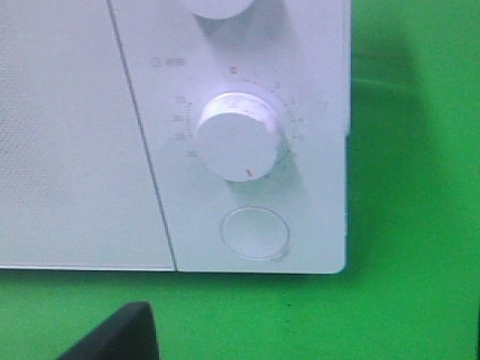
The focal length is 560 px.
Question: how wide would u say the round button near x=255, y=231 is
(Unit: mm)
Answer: Somewhere near 35 mm.

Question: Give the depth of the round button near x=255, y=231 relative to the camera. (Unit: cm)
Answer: Its depth is about 28.5 cm.

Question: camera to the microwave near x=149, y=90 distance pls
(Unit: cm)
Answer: The depth is 24.4 cm.

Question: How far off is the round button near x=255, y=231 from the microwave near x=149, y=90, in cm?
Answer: Roughly 8.7 cm in a straight line.

